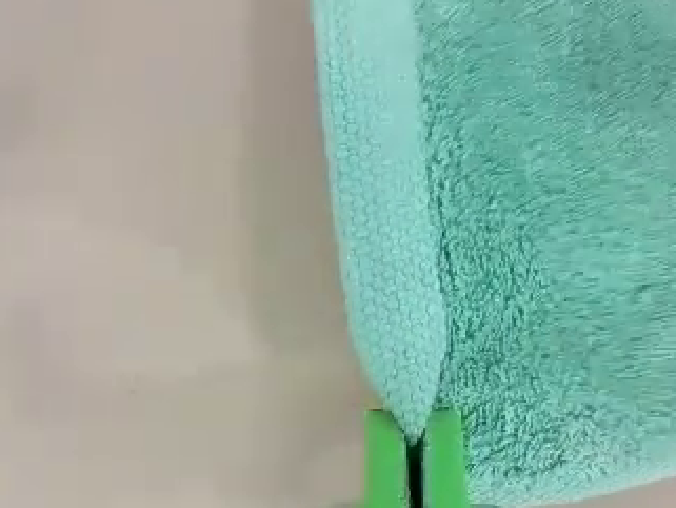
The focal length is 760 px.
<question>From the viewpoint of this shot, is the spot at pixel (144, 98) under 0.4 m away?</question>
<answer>yes</answer>
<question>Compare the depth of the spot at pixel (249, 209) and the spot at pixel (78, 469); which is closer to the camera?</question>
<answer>the spot at pixel (249, 209)</answer>
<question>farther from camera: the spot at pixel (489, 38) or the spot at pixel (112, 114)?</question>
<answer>the spot at pixel (112, 114)</answer>
